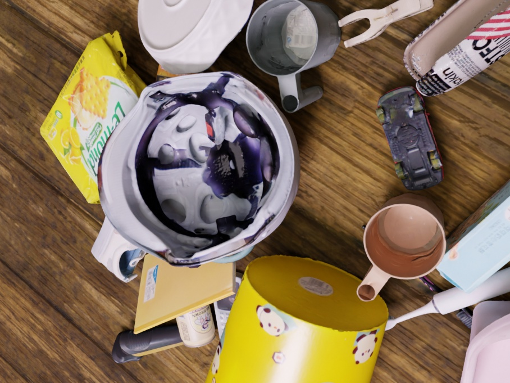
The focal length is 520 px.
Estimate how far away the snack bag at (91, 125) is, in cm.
78.9
